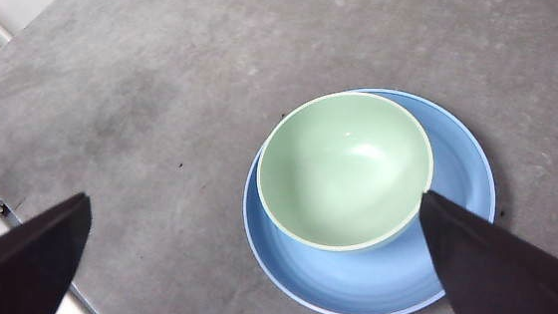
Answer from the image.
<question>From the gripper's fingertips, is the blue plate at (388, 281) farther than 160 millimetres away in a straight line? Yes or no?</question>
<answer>Yes.</answer>
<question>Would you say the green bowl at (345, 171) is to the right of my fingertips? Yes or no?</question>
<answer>Yes.</answer>
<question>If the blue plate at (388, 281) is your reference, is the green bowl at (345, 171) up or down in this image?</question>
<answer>Up.</answer>
